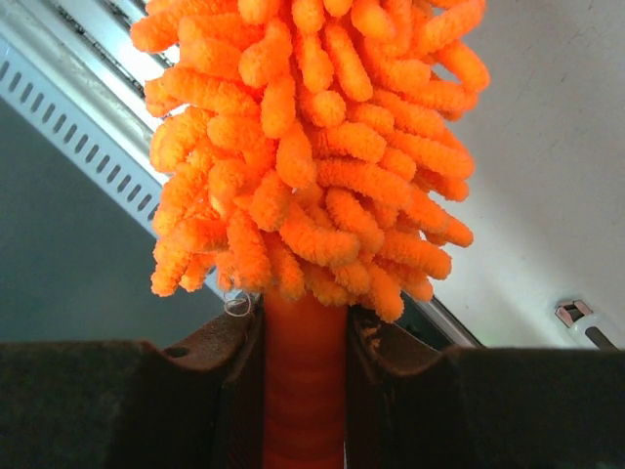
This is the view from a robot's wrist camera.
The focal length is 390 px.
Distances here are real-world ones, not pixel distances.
The distance from the spot at <366, 290> to the spot at <29, 116> is 33.3 centimeters.
Between the spot at <366, 290> and the spot at <29, 116>, the one more in the foreground is the spot at <366, 290>.
The distance of the spot at <575, 234> from the spot at <199, 58> is about 29.4 centimeters.
Comparing the spot at <199, 58> and the spot at <428, 253>, the more distant object is the spot at <428, 253>.
From the viewpoint, the spot at <575, 234> is farther than the spot at <391, 168> by approximately 18.2 centimeters.
The distance between the lens and the spot at <261, 111> is 9.2 centimeters.
